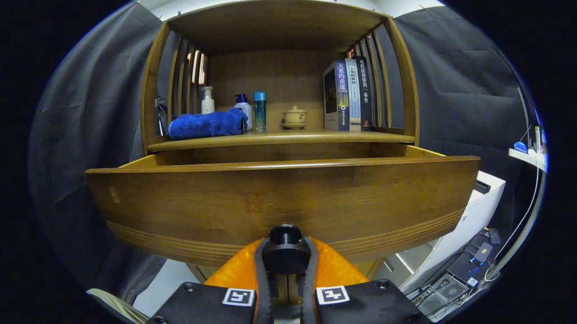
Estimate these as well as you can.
Camera-to-wooden drawer at (281, 207) range?
Options: 308 mm | 145 mm
-> 145 mm
Please tell me whether the wooden countertop at (281, 139) or the round black knob at (286, 252) is farther from the camera.
Options: the round black knob | the wooden countertop
-> the wooden countertop
Checking: how far is pixel (412, 187) from the wooden countertop at (281, 139)?
Options: 345 mm | 205 mm
-> 205 mm
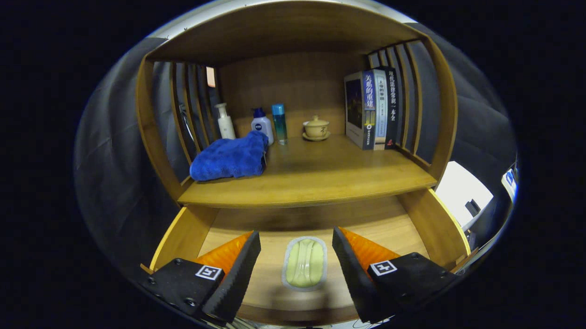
Camera-to-folded blue towel at (229, 158) range?
Options: 433 mm | 285 mm | 187 mm | 123 mm
-> 285 mm
Please tell me whether the small lidded tea bowl at (315, 127) or the countertop at (309, 177) is farther from the camera.
Options: the small lidded tea bowl | the countertop
-> the small lidded tea bowl
Checking: how far is pixel (331, 226) from the small lidded tea bowl at (315, 127)?
Options: 543 mm | 949 mm | 178 mm | 311 mm
-> 311 mm
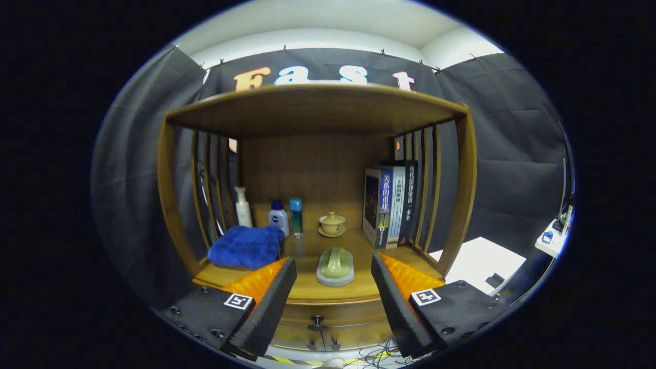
Camera-to-pixel (338, 129) range?
Options: 983 mm | 459 mm
-> 459 mm
Please tell me whether the wooden tabletop at (307, 292) or pixel (372, 209) is farther from the camera.
Options: the wooden tabletop at (307, 292) | pixel (372, 209)
-> pixel (372, 209)
Checking: how far is pixel (432, 264) from the wooden tabletop at (307, 292)?
Options: 285 mm | 1665 mm | 924 mm | 513 mm
-> 285 mm
